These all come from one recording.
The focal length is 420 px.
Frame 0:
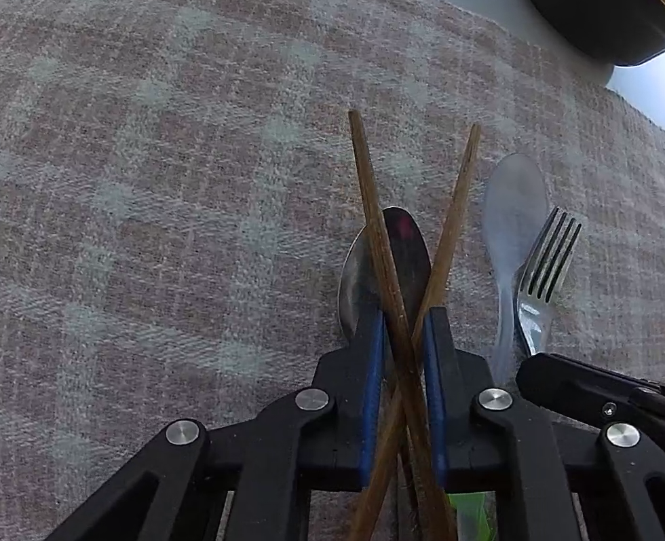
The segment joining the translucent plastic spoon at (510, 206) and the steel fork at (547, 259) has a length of 2.9 cm.
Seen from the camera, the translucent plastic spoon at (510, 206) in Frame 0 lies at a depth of 16.5 cm.
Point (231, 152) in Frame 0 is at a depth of 13.2 cm.
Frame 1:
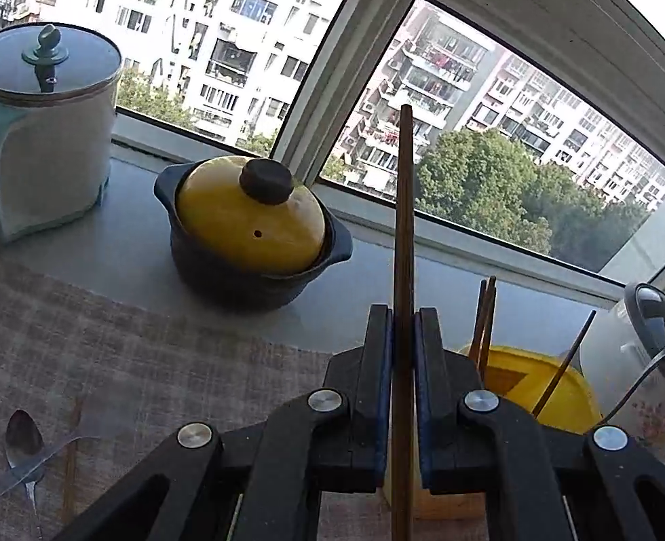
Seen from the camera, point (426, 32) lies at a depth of 42.4 cm.
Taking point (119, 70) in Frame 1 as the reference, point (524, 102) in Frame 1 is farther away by 17.2 cm.
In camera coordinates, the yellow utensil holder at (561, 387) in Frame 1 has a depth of 31.5 cm.
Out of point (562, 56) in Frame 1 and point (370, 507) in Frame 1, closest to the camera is point (370, 507) in Frame 1.
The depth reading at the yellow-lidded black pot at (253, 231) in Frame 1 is 34.8 cm.
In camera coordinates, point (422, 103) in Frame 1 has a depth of 49.7 cm.
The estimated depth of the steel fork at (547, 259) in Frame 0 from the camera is 16.4 cm.
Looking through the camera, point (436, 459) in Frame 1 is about 7.0 cm away.
